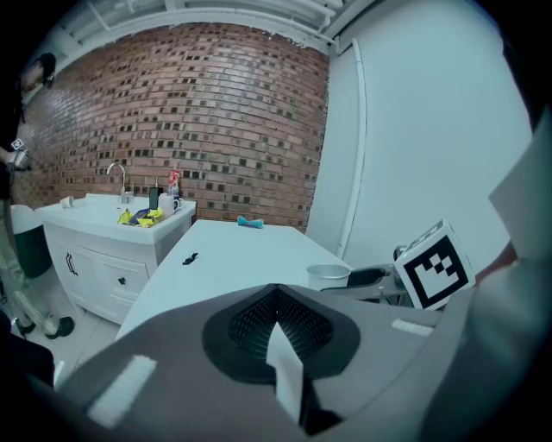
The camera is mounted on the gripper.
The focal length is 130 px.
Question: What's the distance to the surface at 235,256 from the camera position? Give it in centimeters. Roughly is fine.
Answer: That's 38 centimeters.

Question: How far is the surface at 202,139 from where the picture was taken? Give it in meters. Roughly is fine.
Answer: Somewhere near 0.67 meters.

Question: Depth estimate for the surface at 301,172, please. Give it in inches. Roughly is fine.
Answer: Approximately 36 inches.

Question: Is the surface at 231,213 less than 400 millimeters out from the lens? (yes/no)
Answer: No.

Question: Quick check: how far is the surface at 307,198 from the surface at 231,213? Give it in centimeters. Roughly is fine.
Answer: The distance is about 58 centimeters.

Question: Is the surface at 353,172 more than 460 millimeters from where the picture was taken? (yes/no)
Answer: Yes.

